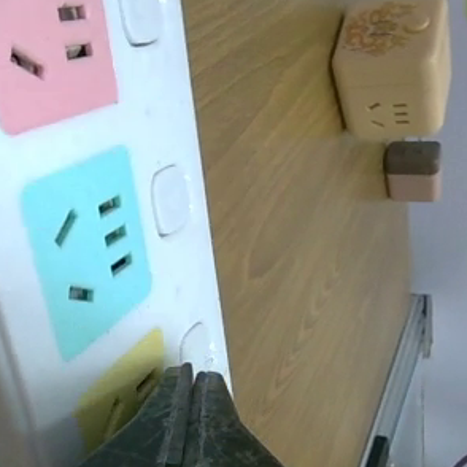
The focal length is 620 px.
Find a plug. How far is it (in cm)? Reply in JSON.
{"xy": [393, 53], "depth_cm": 33.0}
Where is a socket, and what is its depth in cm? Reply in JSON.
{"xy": [81, 212], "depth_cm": 11.6}
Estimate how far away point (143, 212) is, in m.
0.135
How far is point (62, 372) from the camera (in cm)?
11.5
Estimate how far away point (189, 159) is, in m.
0.150
